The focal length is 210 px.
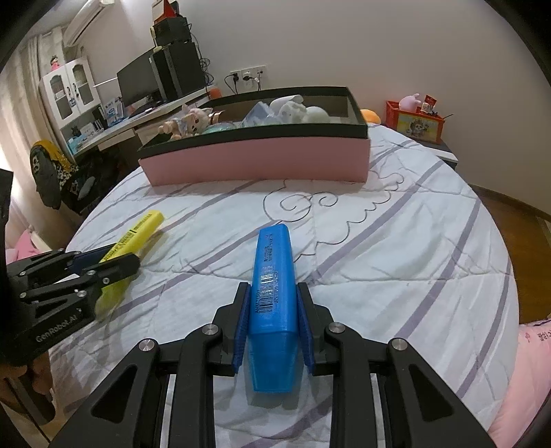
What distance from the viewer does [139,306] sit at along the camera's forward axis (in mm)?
134

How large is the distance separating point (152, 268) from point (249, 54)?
4.576 feet

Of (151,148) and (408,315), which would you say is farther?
(151,148)

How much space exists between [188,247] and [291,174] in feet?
0.40

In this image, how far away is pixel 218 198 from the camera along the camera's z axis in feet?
0.68

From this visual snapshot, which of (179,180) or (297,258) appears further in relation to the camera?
(179,180)

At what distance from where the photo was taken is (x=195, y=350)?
2.49 inches

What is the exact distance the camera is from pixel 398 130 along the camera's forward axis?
0.89m

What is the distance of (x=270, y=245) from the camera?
0.423 ft

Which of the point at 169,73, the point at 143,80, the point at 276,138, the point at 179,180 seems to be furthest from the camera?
the point at 143,80

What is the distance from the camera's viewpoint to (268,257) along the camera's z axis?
0.404 feet

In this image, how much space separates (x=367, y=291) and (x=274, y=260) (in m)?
0.06

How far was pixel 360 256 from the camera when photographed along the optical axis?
5.28 inches

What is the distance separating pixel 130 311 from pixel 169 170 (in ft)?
0.58

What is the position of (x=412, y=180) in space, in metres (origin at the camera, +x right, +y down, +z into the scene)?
(0.145, -0.057, 0.178)

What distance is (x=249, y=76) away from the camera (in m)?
1.06

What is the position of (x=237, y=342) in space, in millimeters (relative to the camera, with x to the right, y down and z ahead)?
(-13, 41, 74)
